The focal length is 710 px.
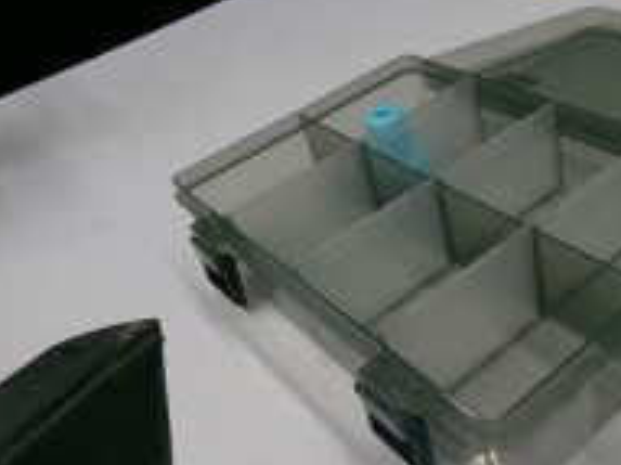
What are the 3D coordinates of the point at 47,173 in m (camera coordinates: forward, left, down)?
(0.462, 0.154, -0.034)

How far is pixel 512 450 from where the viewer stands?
0.537 feet

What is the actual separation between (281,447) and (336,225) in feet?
0.333

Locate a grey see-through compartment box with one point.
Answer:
(486, 304)

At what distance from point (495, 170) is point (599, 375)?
112 mm

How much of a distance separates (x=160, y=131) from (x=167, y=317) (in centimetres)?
18.7

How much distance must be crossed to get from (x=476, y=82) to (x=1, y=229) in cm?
27.1

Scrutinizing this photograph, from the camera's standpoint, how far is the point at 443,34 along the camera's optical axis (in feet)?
1.523

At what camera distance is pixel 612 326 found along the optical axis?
173 millimetres

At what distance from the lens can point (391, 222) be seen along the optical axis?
0.250m

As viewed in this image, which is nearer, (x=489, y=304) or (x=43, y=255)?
(x=489, y=304)

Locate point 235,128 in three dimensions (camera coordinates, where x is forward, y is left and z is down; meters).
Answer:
(0.439, 0.041, -0.061)

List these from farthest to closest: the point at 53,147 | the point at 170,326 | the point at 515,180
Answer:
the point at 53,147 > the point at 170,326 > the point at 515,180

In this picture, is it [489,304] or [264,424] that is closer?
[489,304]

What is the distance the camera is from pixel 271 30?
559 millimetres

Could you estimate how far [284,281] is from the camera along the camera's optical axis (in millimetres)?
240

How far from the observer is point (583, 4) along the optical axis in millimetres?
440

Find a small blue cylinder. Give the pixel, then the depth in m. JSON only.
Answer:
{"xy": [395, 131], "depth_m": 0.301}

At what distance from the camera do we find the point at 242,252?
265 mm
